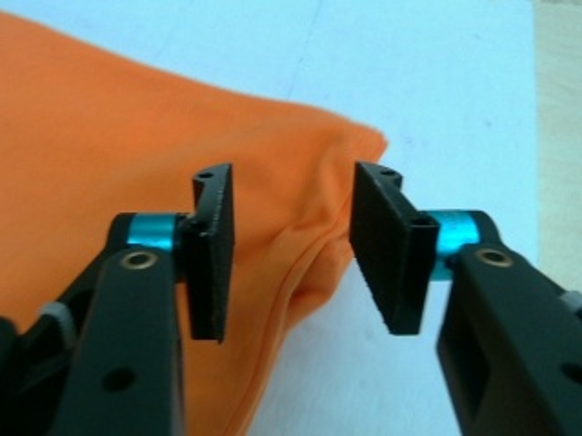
At what distance from the camera does the cloth at pixel (x=59, y=155) appear, in inches?
Answer:
I'd say 6.3 inches.
Report the depth value at the spot at pixel (x=213, y=309). (Unit: inches)
Answer:
Close to 3.4 inches.
Hey, which is nearer the camera, the spot at pixel (x=484, y=29) or the spot at pixel (x=531, y=144)?
Answer:
The spot at pixel (x=531, y=144) sits closer.
How much distance separates the camera from the spot at pixel (x=304, y=131), in inches?
Answer:
About 6.7 inches.
Given the spot at pixel (x=270, y=109) and the spot at pixel (x=564, y=227), return the one farther from the camera.
Answer:
The spot at pixel (x=564, y=227) is further away.
What's the camera depth reading for the spot at pixel (x=479, y=80), in inches?
Answer:
Roughly 8.7 inches.
